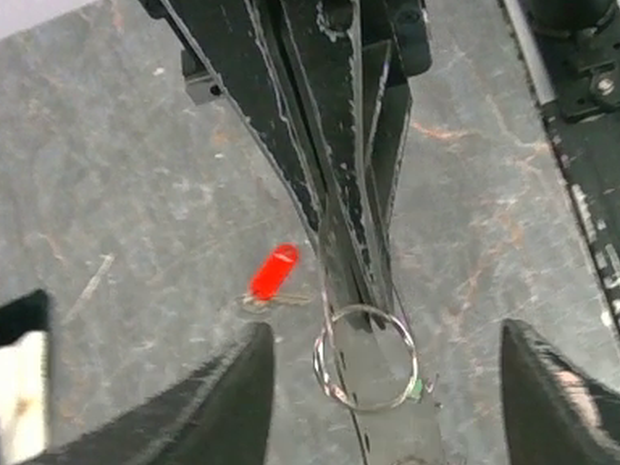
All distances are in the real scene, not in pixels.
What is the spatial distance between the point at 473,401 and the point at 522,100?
0.235 meters

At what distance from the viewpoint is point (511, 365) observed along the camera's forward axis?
134 mm

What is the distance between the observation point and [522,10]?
557mm

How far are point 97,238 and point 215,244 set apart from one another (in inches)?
4.71

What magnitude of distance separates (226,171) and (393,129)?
40.7 centimetres

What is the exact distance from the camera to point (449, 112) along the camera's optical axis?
545 mm

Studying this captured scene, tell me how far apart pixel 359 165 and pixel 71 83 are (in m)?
0.649

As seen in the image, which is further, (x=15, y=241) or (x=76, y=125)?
(x=76, y=125)

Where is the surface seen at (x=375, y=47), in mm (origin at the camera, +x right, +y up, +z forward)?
(19, 53, 200)

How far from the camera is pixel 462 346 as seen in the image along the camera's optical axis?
448 mm

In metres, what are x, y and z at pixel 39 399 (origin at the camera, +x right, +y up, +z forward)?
(-0.203, -0.127, 0.552)

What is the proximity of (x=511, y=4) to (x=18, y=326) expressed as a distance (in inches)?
19.01

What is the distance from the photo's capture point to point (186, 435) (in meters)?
0.091

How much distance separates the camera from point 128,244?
2.003ft

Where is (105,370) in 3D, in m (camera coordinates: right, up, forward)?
(-0.154, -0.106, 0.554)

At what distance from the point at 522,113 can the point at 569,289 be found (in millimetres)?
150

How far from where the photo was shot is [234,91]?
170 mm

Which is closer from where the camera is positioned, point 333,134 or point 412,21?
point 333,134

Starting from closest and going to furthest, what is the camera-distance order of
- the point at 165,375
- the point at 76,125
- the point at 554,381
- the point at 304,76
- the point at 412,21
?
the point at 554,381 < the point at 304,76 < the point at 412,21 < the point at 165,375 < the point at 76,125

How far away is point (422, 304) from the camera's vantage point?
1.556 ft

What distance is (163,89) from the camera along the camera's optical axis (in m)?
0.692

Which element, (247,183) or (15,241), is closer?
(247,183)

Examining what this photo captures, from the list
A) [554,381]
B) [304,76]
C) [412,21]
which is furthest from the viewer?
[412,21]
